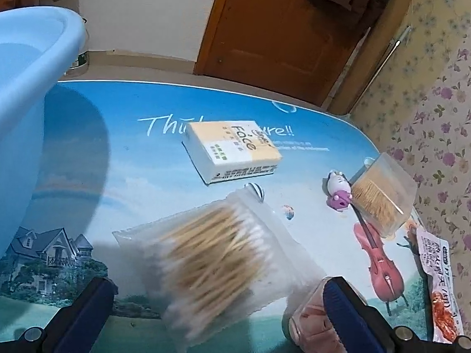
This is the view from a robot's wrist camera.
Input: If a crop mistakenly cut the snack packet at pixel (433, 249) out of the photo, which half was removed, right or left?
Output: right
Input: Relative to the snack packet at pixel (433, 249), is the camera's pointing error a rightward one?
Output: no
